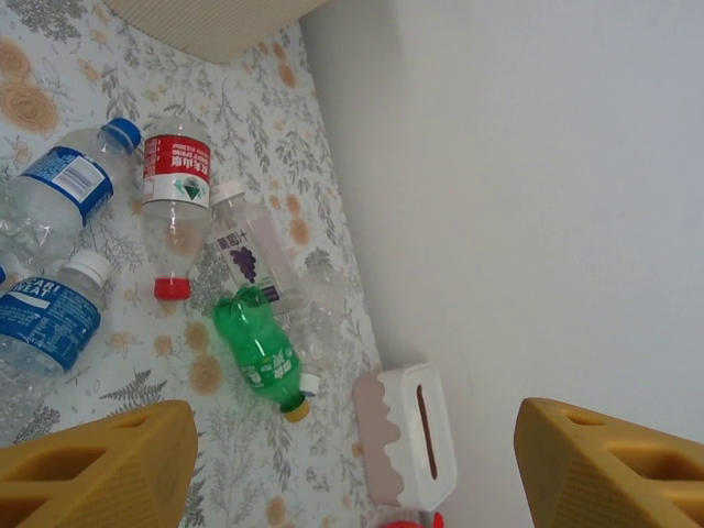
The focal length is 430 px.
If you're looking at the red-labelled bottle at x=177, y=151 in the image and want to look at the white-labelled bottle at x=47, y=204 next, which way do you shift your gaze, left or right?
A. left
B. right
A.
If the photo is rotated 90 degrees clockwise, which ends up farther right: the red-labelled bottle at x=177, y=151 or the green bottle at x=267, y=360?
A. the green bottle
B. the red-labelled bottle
B.
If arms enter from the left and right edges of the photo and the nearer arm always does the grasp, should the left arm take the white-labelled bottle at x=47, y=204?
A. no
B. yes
B.
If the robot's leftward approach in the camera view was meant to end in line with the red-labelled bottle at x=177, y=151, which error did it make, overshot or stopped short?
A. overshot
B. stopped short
B.
